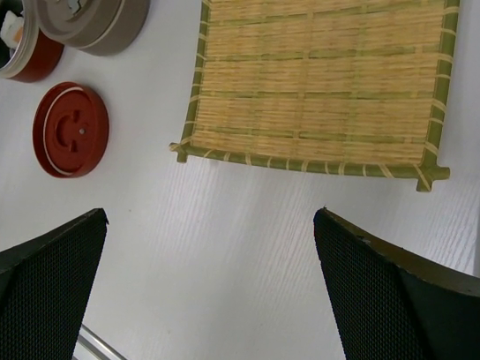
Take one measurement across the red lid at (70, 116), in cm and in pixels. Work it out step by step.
Real size ≈ 11.5 cm
Opposite edges: (70, 82), (70, 176)
Size in the image = 176 − 82 = 94 px
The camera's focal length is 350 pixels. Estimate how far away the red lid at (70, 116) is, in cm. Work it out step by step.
Distance from the camera = focal length × real size / size in the image = 350 × 11.5 / 94 = 42.8 cm
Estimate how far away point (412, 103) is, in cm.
24.9
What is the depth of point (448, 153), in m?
0.24
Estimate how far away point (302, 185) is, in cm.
29.4
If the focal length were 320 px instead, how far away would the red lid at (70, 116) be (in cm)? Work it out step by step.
Distance from the camera = focal length × real size / size in the image = 320 × 11.5 / 94 = 39.1 cm
